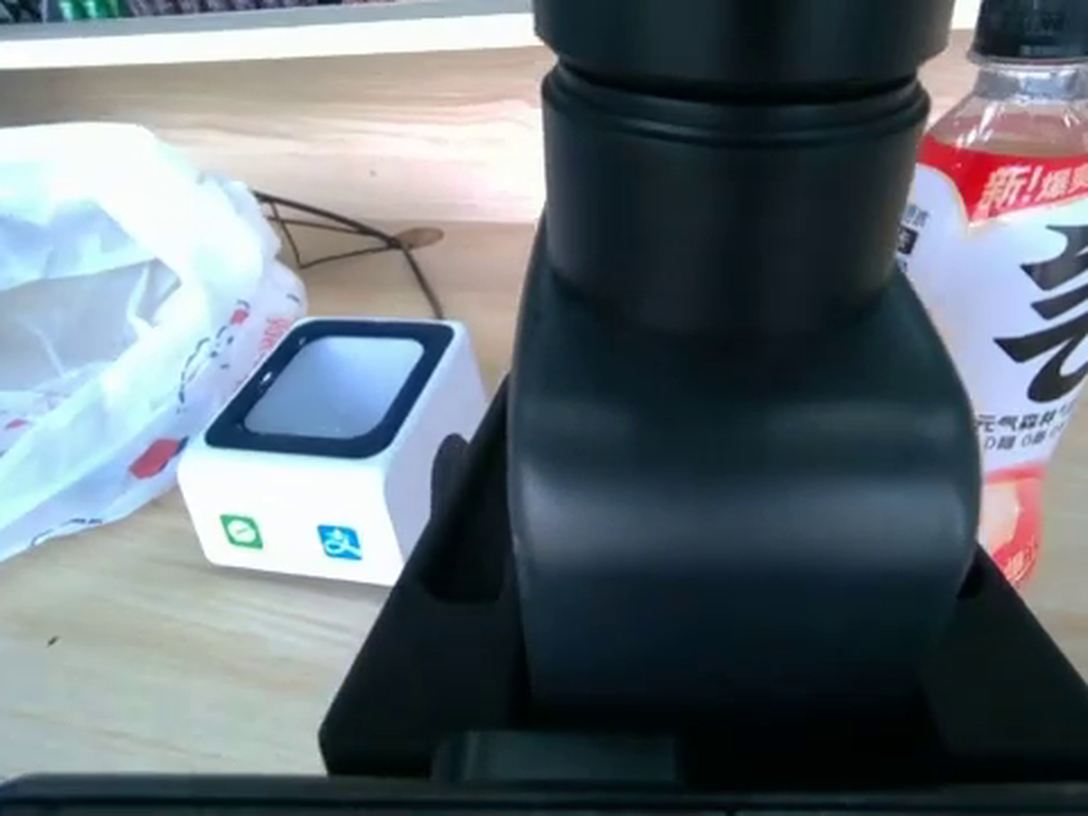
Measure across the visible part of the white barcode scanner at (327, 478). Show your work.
Physical span ≈ 12.4 cm
Edges: (316, 576), (345, 320)
Span in the image = √((345 − 316)² + (576 − 320)²) = 258 px
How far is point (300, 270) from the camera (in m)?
0.606
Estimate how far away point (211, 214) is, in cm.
44.8
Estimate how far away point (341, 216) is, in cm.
64.5
